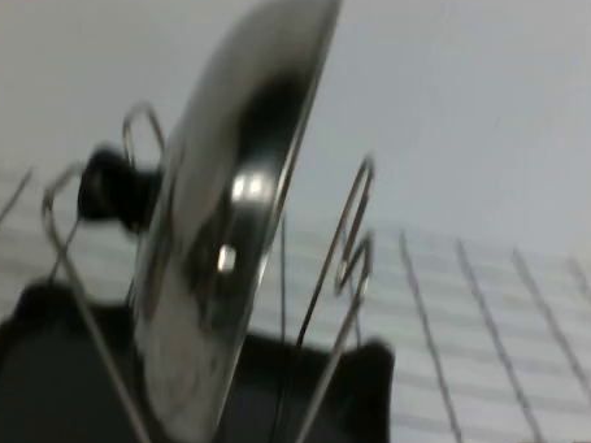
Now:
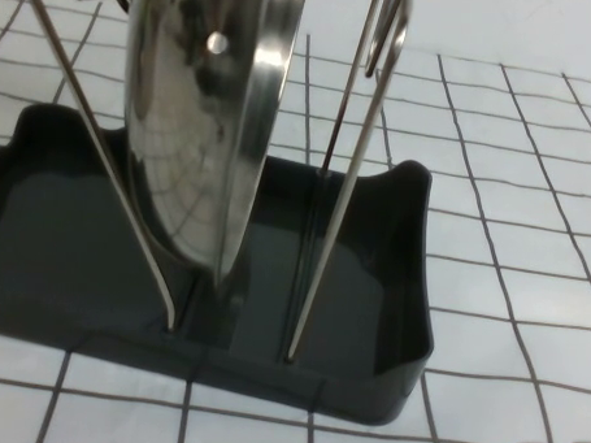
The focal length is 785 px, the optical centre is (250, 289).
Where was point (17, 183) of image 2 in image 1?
[16, 350]
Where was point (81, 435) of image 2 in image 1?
out of view
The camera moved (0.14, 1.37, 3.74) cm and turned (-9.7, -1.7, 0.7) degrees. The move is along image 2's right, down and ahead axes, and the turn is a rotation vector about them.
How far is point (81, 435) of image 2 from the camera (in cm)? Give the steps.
In image 1: out of view, so can't triangulate
Estimated depth ≈ 28.8 cm
